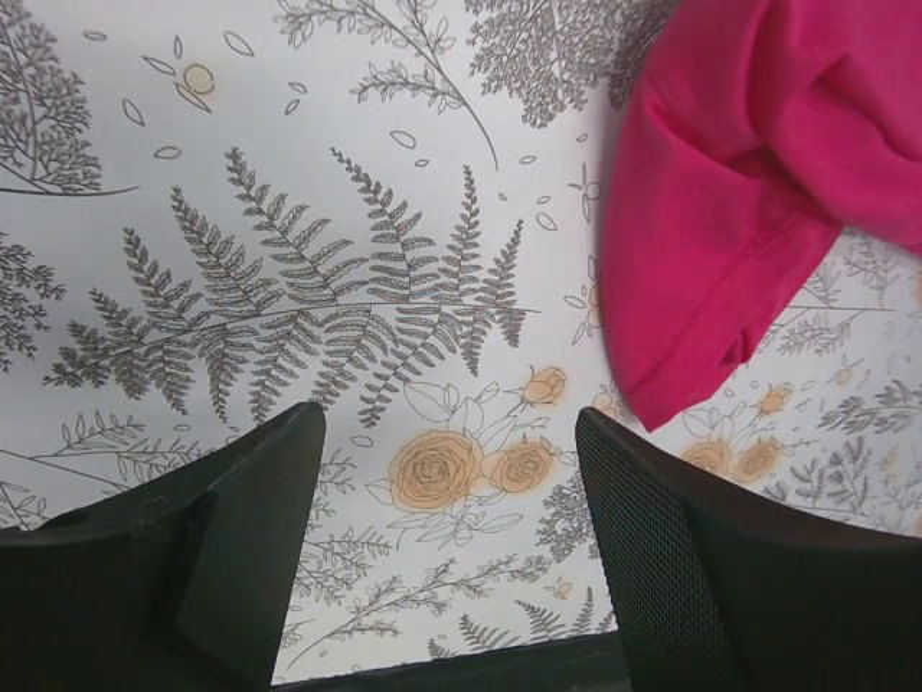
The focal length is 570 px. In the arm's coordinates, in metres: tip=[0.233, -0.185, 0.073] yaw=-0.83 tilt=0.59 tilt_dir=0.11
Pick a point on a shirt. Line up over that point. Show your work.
Shirt: at (721, 245)
Spot straight below the gripper: (384, 340)
Gap right in the picture: about 0.125 m
Gap up in the picture: about 0.028 m
Picture right, in the arm's axes = (cos(yaw), sin(yaw)) = (cos(-0.83), sin(-0.83)) = (0.675, -0.738)
Picture up, in the arm's axes = (-sin(yaw), cos(yaw)) = (0.738, 0.675)
Move = gap right * picture right + gap up * picture up = 0.125 * (0.675, -0.738) + 0.028 * (0.738, 0.675) = (0.105, -0.073) m
Target = tip + move = (0.233, -0.185) + (0.105, -0.073) = (0.338, -0.258) m
Length of the move = sqrt(0.105^2 + (-0.073)^2) = 0.128 m
Lined up before the move (within 0.02 m)? 0.128 >= 0.02, so no
